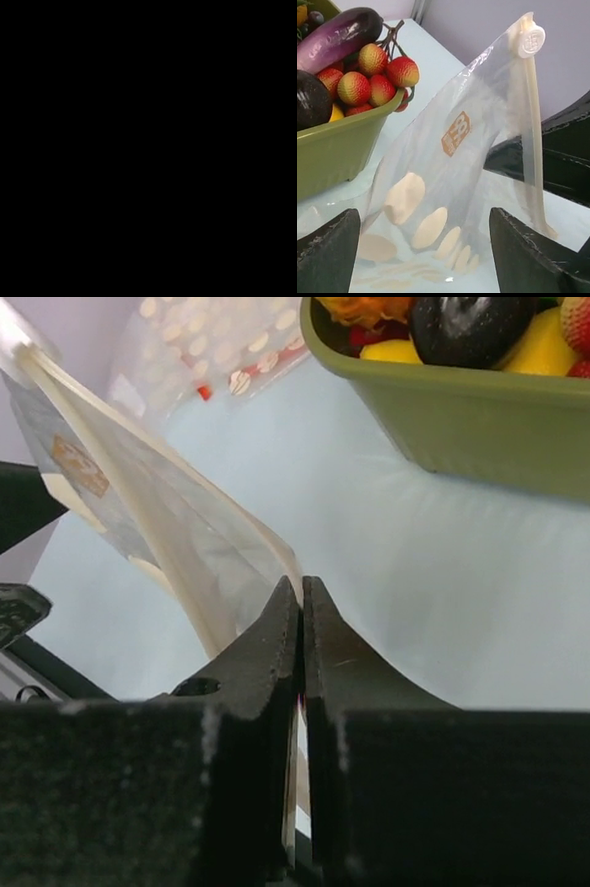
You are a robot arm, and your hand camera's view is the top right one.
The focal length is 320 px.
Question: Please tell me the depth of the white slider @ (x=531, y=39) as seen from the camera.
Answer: Around 0.148 m.

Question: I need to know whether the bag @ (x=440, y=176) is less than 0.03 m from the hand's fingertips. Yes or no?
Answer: No.

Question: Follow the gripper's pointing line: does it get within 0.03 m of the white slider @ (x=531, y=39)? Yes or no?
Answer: No.

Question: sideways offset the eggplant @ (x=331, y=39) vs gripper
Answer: Around 0.105 m to the left.

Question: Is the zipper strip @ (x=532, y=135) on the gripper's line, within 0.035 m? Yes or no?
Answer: No.

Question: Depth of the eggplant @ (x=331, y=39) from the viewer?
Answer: About 0.357 m.

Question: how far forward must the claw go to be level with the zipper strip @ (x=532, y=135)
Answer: Something like 0.059 m.

